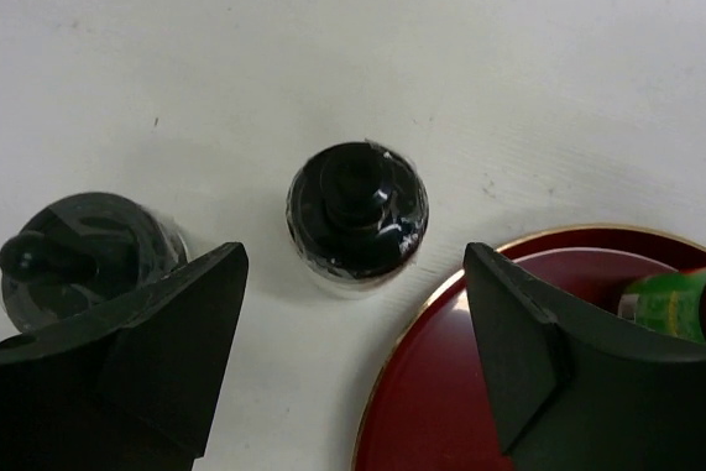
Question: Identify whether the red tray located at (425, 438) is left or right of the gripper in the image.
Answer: right

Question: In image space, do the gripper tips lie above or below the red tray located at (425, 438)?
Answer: above

